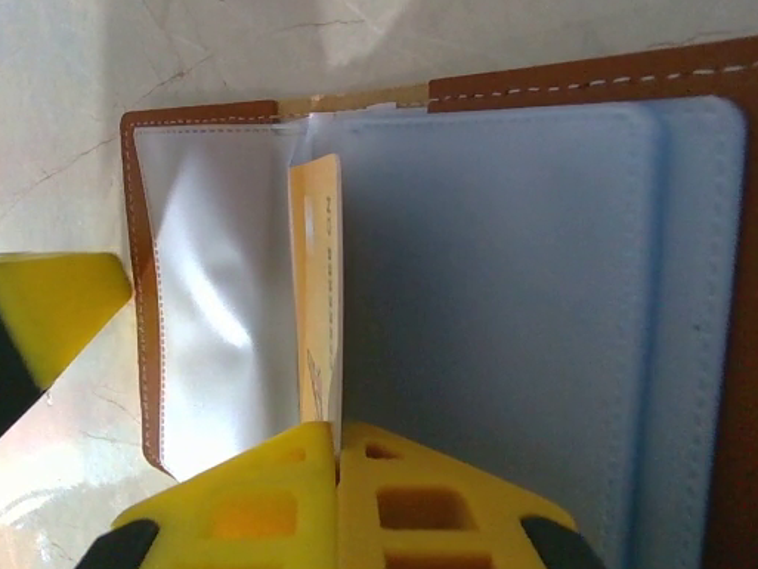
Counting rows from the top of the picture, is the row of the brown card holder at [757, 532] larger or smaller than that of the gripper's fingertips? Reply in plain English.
The row number is larger for the brown card holder at [757, 532].
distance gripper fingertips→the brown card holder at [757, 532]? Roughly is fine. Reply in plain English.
Right now, the brown card holder is 57 mm from the gripper tips.
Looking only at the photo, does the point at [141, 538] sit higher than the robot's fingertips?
No.
